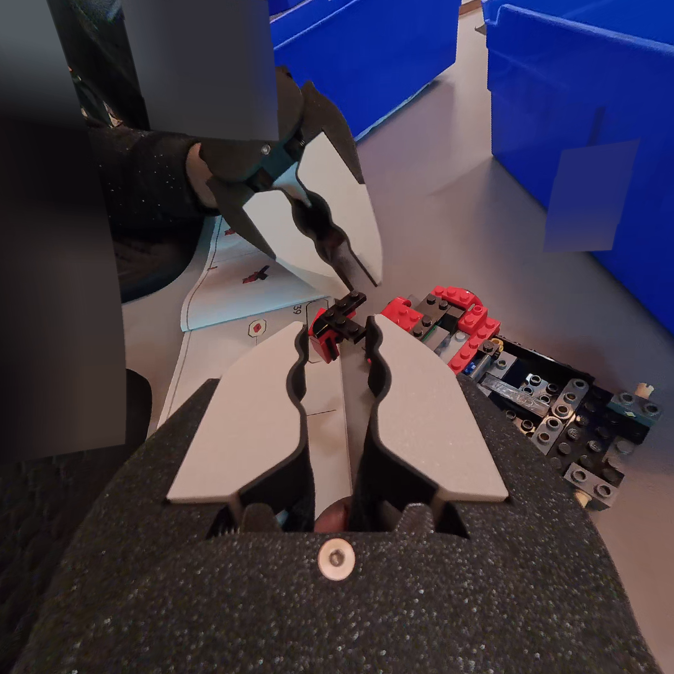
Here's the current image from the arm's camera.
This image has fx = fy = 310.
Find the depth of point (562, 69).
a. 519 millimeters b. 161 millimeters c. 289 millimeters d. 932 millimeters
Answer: b
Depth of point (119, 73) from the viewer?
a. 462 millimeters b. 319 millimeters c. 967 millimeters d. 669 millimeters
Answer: d
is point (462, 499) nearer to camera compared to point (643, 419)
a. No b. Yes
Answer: b
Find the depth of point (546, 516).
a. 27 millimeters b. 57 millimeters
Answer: b
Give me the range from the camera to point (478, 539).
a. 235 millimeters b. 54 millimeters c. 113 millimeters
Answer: b
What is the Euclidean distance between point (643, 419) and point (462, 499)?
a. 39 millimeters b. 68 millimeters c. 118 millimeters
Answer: c
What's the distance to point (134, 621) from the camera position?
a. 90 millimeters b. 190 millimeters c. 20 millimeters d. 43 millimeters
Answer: d
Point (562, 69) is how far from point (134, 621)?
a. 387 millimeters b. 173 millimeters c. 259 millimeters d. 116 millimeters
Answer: c
